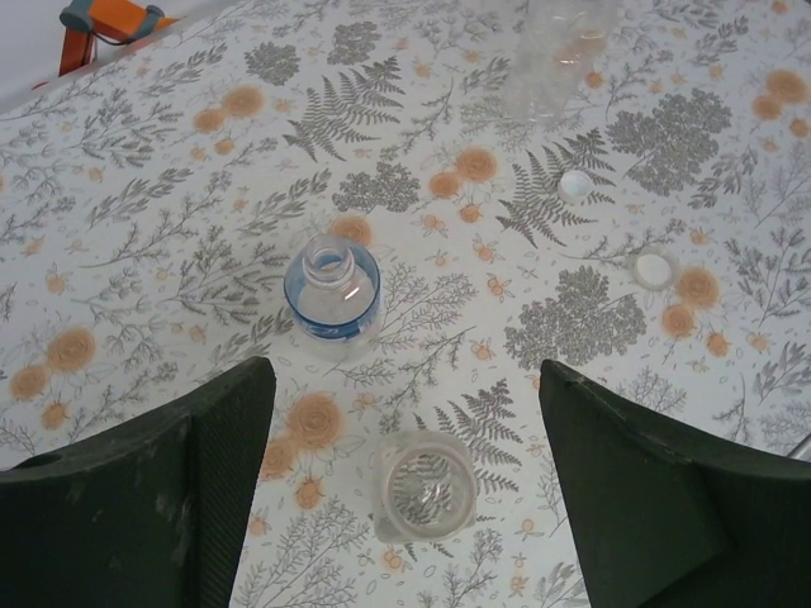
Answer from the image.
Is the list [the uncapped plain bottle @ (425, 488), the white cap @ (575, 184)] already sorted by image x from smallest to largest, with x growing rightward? Yes
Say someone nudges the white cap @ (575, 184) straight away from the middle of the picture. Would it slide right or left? Right
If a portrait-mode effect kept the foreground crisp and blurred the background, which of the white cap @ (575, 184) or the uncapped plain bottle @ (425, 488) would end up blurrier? The white cap
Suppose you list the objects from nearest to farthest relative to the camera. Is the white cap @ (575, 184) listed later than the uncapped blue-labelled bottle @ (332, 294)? Yes
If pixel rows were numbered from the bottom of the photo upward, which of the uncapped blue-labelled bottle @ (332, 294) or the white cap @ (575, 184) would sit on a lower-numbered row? The uncapped blue-labelled bottle
